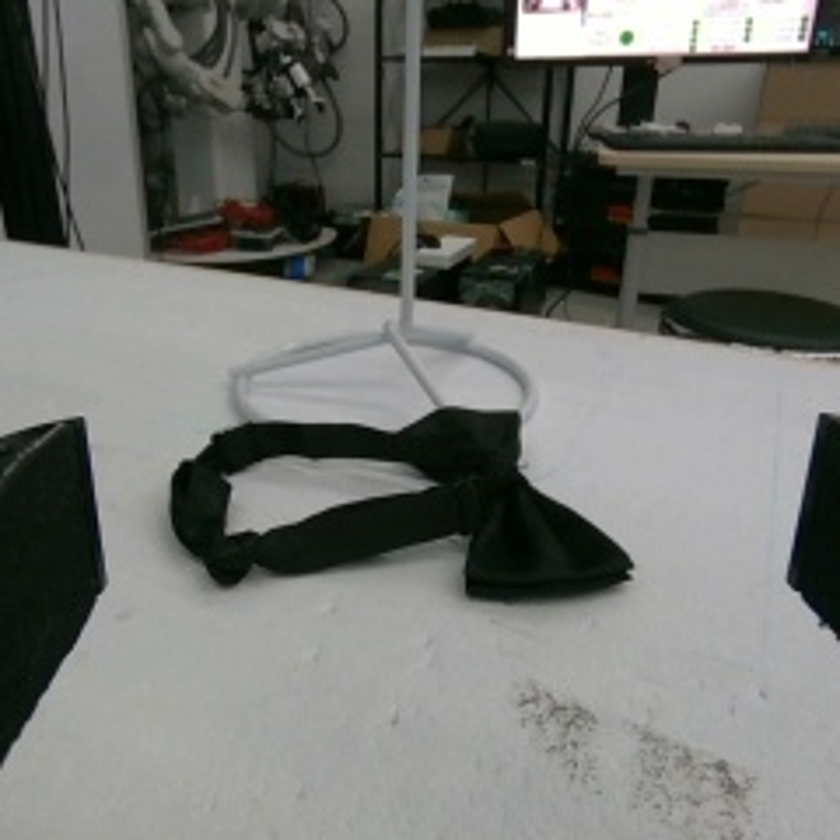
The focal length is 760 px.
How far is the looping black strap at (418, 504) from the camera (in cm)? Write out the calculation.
True size ≈ 12.0 cm
Edge pixels: (173, 504), (561, 504)
Size in the image = 561 - 173 = 388 px
Depth = focal length · true size / size in the image = 760 · 12.0 / 388 = 23.5 cm
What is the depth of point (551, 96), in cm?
273.0
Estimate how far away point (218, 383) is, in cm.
35.6
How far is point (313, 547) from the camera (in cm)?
22.1
